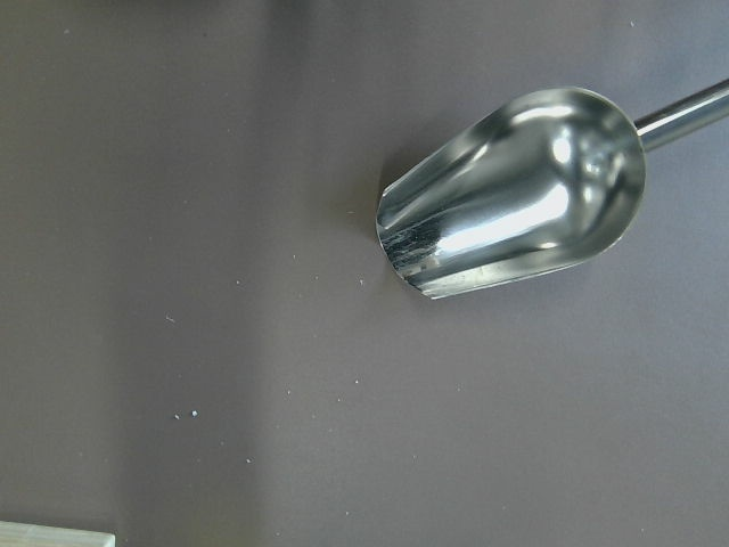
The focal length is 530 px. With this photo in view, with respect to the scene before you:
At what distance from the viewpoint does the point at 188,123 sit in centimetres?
30.8

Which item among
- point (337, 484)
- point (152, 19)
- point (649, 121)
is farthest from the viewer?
point (337, 484)

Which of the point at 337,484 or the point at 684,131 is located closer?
the point at 684,131

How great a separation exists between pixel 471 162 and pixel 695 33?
167 mm

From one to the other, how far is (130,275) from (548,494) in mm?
300

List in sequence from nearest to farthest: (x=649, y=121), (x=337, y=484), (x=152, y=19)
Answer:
(x=649, y=121)
(x=152, y=19)
(x=337, y=484)

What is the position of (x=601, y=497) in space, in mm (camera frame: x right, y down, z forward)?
(157, 150, 350)

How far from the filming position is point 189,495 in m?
0.333

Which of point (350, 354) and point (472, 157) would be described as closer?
point (472, 157)

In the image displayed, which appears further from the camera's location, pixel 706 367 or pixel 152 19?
pixel 706 367

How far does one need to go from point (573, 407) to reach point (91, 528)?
316 mm

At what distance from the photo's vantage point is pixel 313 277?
1.058 feet

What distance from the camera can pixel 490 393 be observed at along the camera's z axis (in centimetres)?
33.7

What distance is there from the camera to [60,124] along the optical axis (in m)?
0.304

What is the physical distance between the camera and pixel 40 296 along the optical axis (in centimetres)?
31.4

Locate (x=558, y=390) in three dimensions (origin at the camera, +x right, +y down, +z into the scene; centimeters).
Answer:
(12.4, 7.6, 34.0)

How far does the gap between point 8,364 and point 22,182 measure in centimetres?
10.9

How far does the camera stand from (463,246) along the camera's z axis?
1.005 ft

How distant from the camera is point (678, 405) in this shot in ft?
1.135

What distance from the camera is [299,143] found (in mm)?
313

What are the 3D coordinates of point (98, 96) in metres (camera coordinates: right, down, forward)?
(-0.154, -0.101, 0.304)

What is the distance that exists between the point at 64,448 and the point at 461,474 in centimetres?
25.0

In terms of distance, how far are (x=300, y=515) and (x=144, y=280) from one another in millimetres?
178
